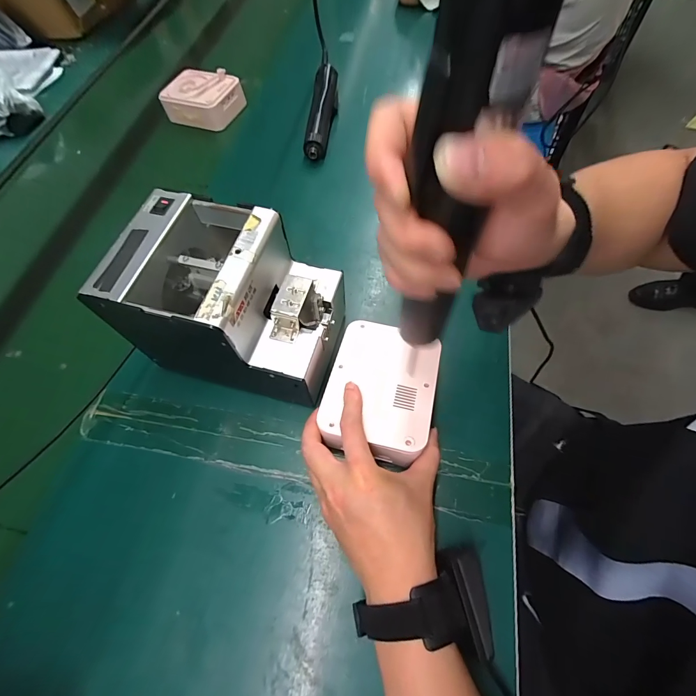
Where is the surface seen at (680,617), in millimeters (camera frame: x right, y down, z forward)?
(224, 181, 240)

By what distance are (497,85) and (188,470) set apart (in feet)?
1.243

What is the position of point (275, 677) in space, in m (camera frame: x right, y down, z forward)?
(-0.057, 0.257, 0.277)

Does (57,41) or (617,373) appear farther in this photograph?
(617,373)

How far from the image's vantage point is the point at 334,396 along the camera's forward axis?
1.077ft

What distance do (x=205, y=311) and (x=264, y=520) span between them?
7.92 inches

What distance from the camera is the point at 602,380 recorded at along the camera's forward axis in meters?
1.217

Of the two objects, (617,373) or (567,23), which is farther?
(617,373)

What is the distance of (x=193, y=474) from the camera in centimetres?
35.3

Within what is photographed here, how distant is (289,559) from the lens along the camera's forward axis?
0.317 m

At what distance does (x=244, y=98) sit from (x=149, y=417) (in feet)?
1.986

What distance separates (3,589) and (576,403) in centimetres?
142.5

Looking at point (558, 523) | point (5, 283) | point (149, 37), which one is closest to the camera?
point (558, 523)

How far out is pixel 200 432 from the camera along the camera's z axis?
37.2 centimetres

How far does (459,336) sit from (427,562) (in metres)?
0.210

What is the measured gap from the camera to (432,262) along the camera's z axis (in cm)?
17.9

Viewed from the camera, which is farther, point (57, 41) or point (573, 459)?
point (57, 41)

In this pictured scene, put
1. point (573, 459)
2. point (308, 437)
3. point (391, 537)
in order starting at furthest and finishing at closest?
point (573, 459), point (308, 437), point (391, 537)

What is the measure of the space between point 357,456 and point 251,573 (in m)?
0.152

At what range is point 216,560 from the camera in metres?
0.318

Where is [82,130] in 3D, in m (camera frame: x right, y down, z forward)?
(-0.668, -0.546, 0.892)

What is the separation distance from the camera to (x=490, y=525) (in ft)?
1.060

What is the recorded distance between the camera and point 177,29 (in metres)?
0.907
